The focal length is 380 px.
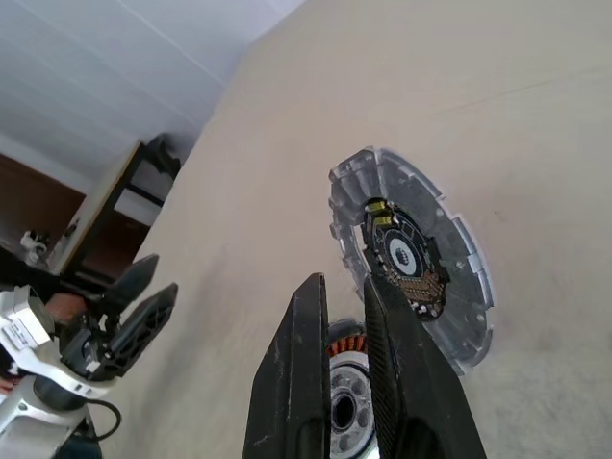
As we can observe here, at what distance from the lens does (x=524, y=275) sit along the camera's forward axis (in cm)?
17.7

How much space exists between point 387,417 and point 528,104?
22.2cm

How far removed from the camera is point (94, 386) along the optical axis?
0.302 m

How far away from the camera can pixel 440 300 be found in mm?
122

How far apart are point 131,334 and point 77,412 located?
9.6 centimetres

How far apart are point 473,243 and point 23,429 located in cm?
35.8

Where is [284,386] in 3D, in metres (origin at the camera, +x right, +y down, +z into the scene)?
(-0.004, 0.027, 0.065)

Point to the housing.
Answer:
[345,408]

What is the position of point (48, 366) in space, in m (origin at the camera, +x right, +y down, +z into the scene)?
(-0.196, 0.104, 0.284)

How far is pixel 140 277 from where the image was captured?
35.8cm

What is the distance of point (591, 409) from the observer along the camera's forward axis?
13.8cm

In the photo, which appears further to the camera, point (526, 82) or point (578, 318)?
point (526, 82)

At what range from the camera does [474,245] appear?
0.105 m

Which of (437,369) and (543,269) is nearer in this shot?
(437,369)

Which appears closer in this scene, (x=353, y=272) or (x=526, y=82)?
(x=353, y=272)

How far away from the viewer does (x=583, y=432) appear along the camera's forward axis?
136 millimetres

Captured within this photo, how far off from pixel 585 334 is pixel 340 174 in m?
0.115

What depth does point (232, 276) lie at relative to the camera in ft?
1.290
